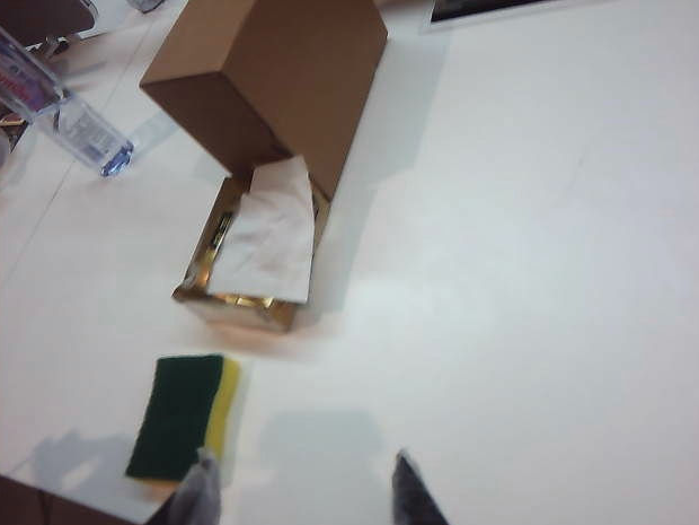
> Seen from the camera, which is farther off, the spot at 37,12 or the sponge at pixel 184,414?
The spot at 37,12
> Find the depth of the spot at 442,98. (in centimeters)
51.9 cm
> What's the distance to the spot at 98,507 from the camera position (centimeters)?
45.1 cm
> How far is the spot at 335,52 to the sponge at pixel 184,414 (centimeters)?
35.8 cm
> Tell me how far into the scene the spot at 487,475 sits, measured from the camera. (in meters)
0.336 m
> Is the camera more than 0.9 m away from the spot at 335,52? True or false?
False
